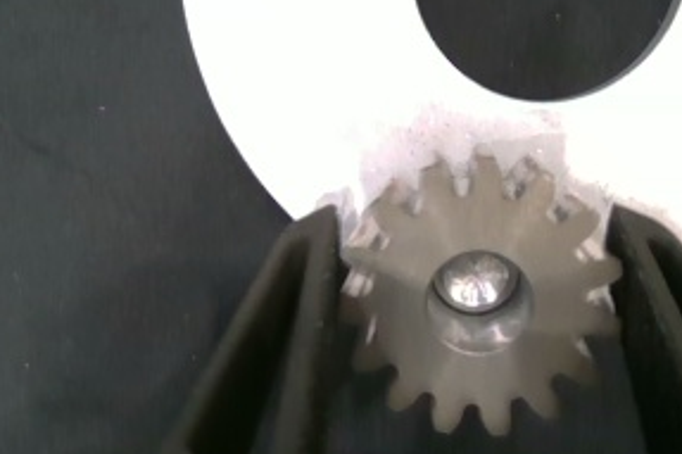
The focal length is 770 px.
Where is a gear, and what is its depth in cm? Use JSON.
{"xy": [481, 274], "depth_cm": 12.2}
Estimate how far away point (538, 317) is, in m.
0.11
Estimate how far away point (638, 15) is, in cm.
14.6
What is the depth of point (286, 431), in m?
0.08
